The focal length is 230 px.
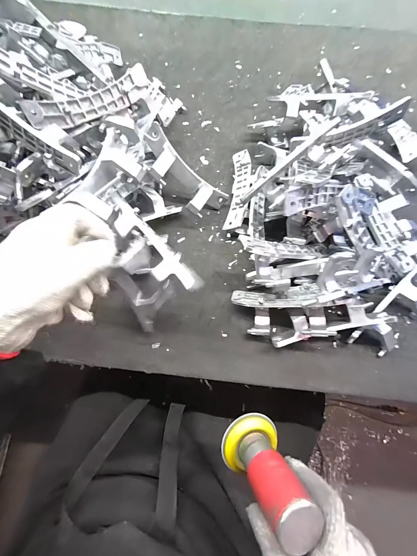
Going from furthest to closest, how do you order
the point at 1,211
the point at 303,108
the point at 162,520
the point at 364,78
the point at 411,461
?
the point at 411,461
the point at 364,78
the point at 303,108
the point at 1,211
the point at 162,520

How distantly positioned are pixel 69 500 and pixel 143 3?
41.77 inches

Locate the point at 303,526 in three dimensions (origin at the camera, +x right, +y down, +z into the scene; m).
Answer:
(0.076, 0.199, 0.186)

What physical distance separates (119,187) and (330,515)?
0.399m

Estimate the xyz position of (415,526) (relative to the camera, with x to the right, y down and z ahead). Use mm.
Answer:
(986, 1181, 1105)

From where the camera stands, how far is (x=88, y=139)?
32.8 cm

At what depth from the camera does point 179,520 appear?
307 millimetres

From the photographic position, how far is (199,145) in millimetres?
442

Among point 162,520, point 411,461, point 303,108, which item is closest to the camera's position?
point 162,520

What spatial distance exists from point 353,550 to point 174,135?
23.10 inches

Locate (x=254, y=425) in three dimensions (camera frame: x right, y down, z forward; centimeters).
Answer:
(5.4, 17.6, 27.7)

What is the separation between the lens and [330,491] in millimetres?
207

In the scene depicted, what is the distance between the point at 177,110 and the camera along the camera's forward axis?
0.456 metres

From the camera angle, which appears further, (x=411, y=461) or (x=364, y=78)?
(x=411, y=461)

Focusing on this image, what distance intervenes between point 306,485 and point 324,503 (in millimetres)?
18

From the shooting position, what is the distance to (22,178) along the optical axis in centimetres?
28.1

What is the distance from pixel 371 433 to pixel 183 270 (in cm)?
121.4

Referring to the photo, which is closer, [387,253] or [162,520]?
[162,520]

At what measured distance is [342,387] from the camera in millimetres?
315

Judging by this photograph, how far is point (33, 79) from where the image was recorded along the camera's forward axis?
27.5 centimetres

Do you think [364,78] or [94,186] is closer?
[94,186]

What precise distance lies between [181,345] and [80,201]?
0.729ft

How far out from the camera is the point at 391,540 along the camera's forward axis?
113.6cm
